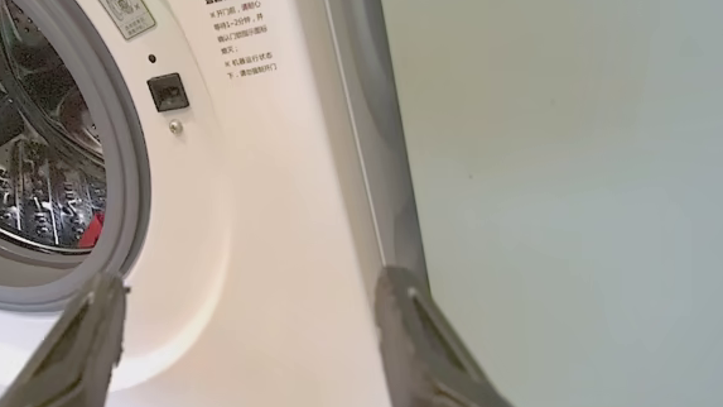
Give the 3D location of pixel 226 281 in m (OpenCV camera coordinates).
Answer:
(-0.092, 0.053, 0.413)

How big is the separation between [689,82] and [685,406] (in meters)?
0.21

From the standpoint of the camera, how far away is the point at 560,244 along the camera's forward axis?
369 millimetres

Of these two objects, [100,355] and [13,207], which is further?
[13,207]

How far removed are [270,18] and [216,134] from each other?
3.52 inches

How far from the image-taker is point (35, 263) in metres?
0.52

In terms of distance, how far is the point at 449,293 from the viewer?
0.40 metres

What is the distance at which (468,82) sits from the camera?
0.32 m

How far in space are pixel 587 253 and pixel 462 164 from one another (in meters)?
0.09

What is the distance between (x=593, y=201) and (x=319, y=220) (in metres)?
0.15

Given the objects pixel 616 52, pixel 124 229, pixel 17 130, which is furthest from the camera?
pixel 17 130

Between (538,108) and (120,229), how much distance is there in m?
0.29

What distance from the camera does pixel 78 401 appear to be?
0.07 meters

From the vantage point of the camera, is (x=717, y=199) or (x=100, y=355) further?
(x=717, y=199)

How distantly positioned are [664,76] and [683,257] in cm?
10.6

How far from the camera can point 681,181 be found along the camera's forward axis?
34.0 centimetres

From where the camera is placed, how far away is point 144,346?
1.609ft

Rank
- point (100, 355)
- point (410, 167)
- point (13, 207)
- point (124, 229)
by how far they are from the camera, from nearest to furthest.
point (100, 355) → point (410, 167) → point (124, 229) → point (13, 207)

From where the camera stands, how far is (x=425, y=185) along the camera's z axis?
359mm

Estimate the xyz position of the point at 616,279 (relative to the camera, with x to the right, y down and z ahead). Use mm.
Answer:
(140, 43, 377)

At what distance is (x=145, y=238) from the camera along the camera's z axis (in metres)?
0.43

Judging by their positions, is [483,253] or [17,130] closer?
[483,253]

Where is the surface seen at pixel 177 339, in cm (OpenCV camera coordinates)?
(-14.5, 10.8, 47.1)
